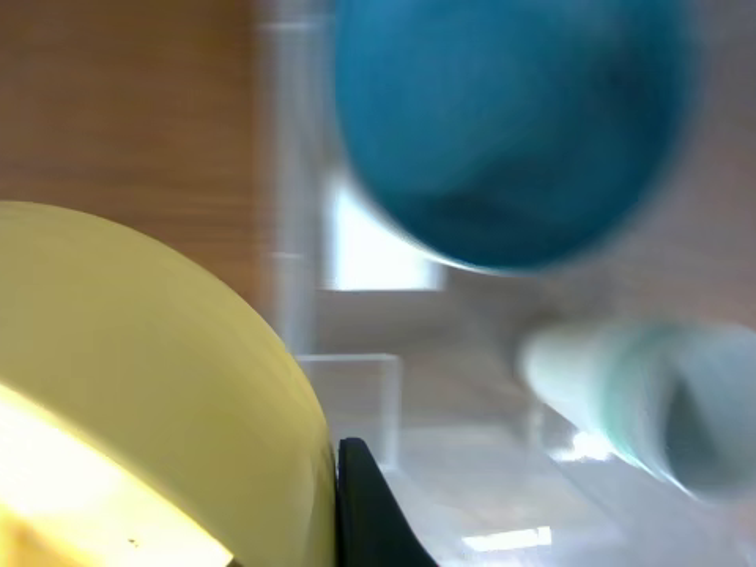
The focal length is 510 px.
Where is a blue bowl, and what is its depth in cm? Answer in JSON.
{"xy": [512, 100], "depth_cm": 31.5}
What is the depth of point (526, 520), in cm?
35.5
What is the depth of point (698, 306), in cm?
37.1
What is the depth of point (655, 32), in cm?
28.5
